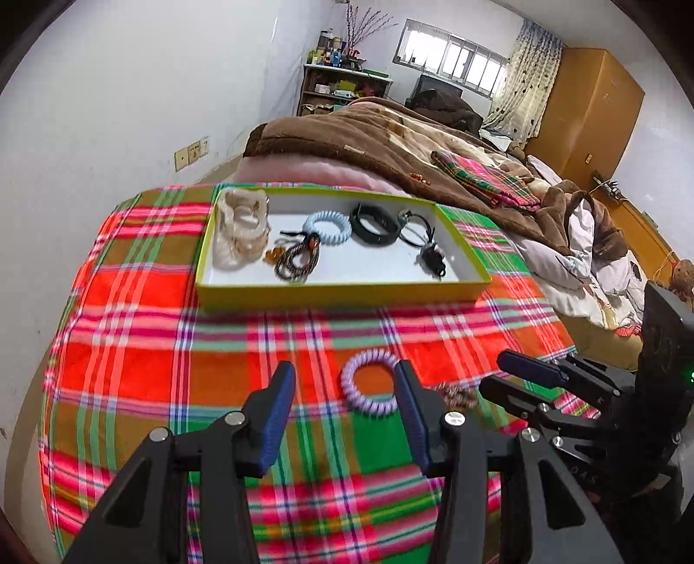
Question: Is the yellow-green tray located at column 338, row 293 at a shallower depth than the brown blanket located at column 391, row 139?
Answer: yes

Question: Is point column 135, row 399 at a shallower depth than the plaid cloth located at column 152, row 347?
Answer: yes

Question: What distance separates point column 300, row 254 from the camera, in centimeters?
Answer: around 25.7 centimeters

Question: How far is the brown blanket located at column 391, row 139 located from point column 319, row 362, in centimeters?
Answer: around 68.9 centimeters

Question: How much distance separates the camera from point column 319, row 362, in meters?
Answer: around 0.190 meters

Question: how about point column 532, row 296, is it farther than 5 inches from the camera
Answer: yes

